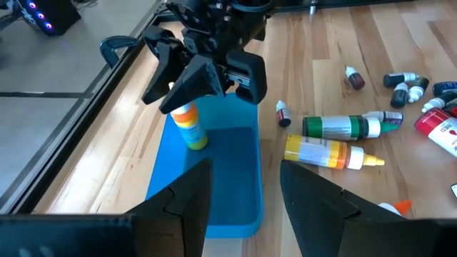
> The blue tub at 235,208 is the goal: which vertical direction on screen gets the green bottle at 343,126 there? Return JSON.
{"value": "down"}
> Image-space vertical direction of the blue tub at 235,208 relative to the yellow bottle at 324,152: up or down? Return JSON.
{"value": "down"}
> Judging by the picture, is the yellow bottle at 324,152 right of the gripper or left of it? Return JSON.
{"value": "right"}
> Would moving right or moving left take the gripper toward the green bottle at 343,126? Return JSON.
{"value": "right"}
